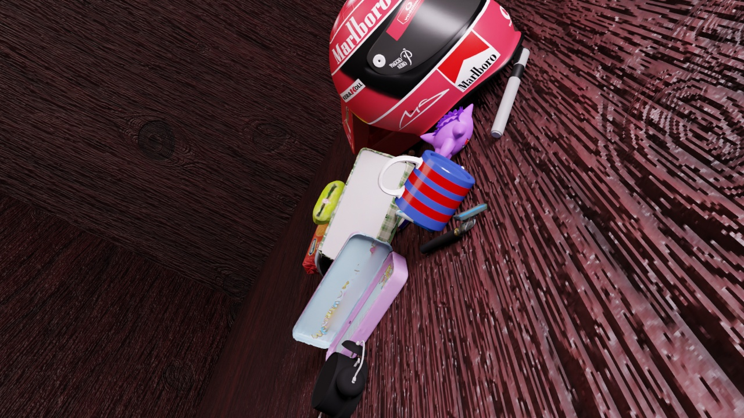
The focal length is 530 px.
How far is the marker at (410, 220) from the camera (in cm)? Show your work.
Edges: (396, 210), (431, 231)
Physical size across the view: about 6.1 cm
Size in the image = sqrt((431 - 396)^2 + (231 - 210)^2) = 41 px
Distance = focal length * physical size / size in the image = 530 * 6.1 / 41 = 78.9 cm
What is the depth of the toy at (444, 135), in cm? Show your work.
Edges: (428, 143), (473, 104)
Physical size across the view: about 8.6 cm
Size in the image = sqrt((473 - 428)^2 + (143 - 104)^2) = 60 px
Distance = focal length * physical size / size in the image = 530 * 8.6 / 60 = 76.0 cm
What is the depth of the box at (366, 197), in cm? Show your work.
Edges: (377, 150), (332, 259)
Physical size across the view: about 19.9 cm
Size in the image = sqrt((377 - 332)^2 + (259 - 150)^2) = 118 px
Distance = focal length * physical size / size in the image = 530 * 19.9 / 118 = 89.4 cm
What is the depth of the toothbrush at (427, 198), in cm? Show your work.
Edges: (403, 187), (449, 220)
Physical size across the view: about 8.5 cm
Size in the image = sqrt((449 - 403)^2 + (220 - 187)^2) = 57 px
Distance = focal length * physical size / size in the image = 530 * 8.5 / 57 = 79.0 cm
